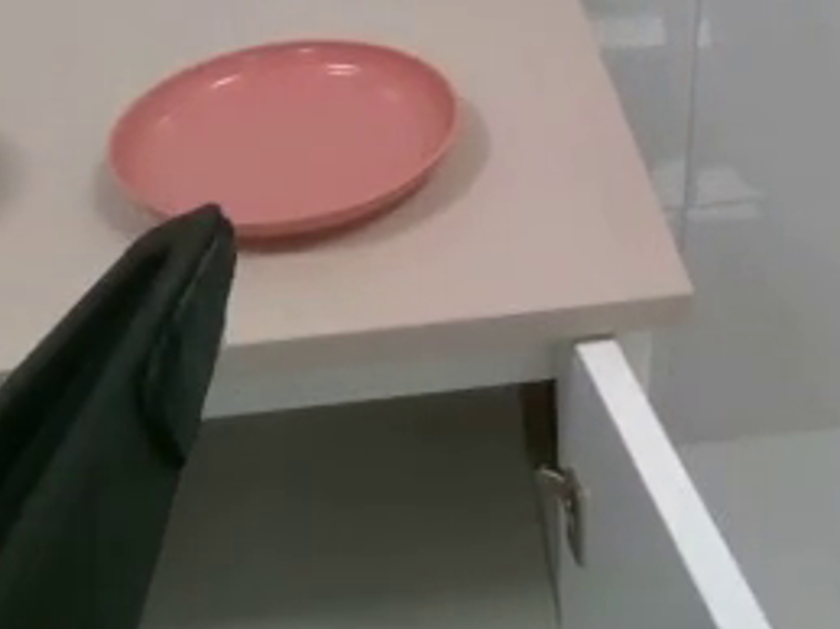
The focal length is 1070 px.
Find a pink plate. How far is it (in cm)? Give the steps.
Location: (300, 131)
Endpoints: (111, 161), (455, 118)
Apparent size = sqrt((455 - 111)^2 + (161 - 118)^2) = 347 px
Actual size: about 16.6 cm
Depth = focal length * actual size / apparent size = 1070 * 16.6 / 347 = 51.2 cm
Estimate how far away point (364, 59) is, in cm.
58.7
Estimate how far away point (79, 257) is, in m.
0.478
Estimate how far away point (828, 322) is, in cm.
135.9
